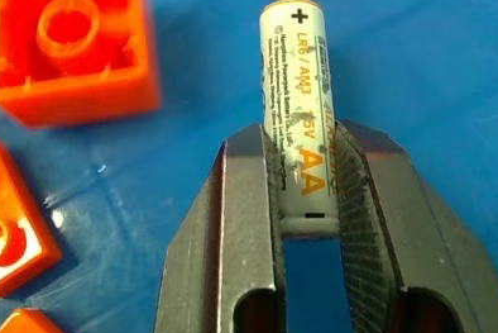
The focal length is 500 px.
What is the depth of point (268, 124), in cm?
10.0
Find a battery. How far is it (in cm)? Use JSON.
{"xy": [297, 93], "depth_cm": 10.1}
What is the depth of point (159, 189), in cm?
11.7
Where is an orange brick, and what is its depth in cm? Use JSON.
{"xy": [5, 242], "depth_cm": 10.2}
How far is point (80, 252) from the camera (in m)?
0.113
